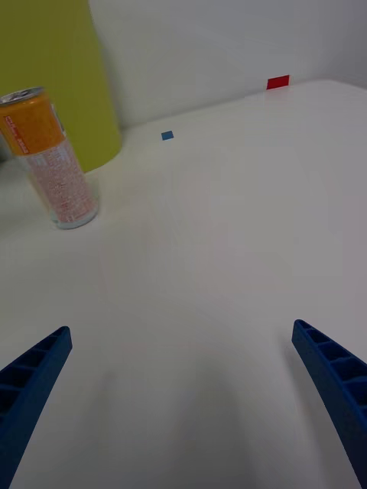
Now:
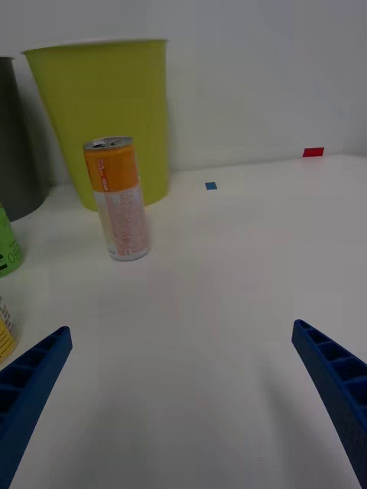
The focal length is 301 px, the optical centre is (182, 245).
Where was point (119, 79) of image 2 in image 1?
[28, 18]
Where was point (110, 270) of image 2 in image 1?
[55, 240]
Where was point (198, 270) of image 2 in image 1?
[146, 227]
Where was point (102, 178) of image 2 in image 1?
[18, 139]
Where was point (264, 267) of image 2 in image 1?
[217, 214]
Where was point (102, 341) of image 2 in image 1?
[41, 316]
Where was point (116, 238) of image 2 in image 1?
[54, 205]
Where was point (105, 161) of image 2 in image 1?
[14, 118]
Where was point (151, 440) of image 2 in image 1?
[84, 414]
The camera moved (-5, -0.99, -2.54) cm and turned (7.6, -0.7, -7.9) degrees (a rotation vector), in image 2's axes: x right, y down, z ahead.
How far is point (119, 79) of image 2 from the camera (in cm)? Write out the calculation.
Match in image 1: (28, 18)
Lens distortion: small
Corrected for the turn = (28, 18) rotated by (-7.6, 0.7, 7.9) degrees = (73, 60)
Shift in x = 73 − 119 = -46 px
Pixels from centre = 73 − 182 = -109 px
Depth = (focal length × move right − pixels from centre × move ahead) ÷ shift = (301 × (-5) − (-109) × (-2.54)) ÷ (-46) = (-1505 − 276.86) ÷ (-46) = -1781.86 ÷ (-46) = 38.7 cm
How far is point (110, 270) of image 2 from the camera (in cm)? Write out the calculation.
Match in image 1: (55, 240)
Lens distortion: small
Corrected for the turn = (55, 240) rotated by (-7.6, 0.7, 7.9) degrees = (58, 263)
Shift in x = 58 − 110 = -52 px
Pixels from centre = 58 − 182 = -124 px
Depth = (focal length × move right − pixels from centre × move ahead) ÷ shift = (301 × (-5) − (-124) × (-2.54)) ÷ (-52) = (-1505 − 314.96) ÷ (-52) = -1819.96 ÷ (-52) = 35.0 cm
